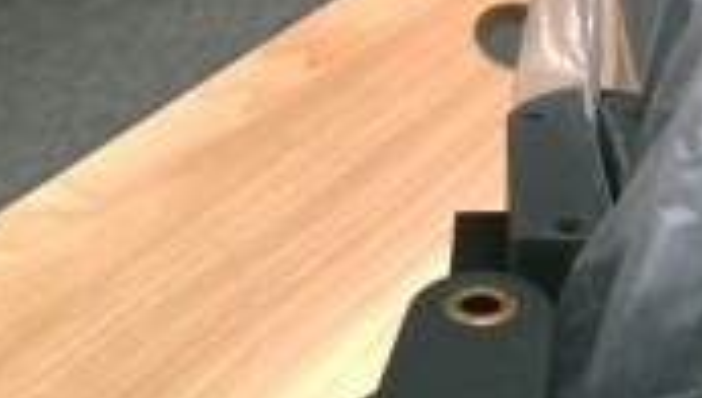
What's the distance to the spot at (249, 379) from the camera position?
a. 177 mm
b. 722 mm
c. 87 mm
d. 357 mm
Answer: d
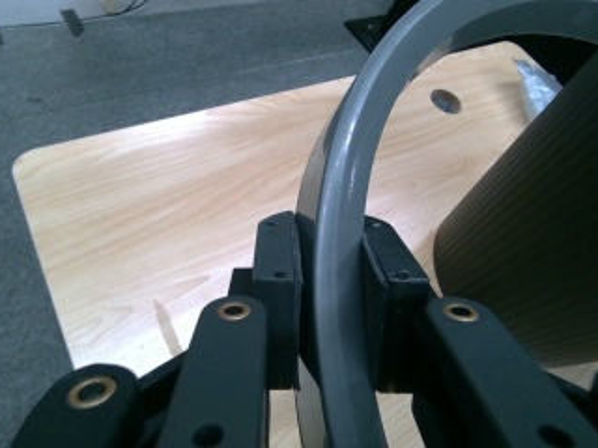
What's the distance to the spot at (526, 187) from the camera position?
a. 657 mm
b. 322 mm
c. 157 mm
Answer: b
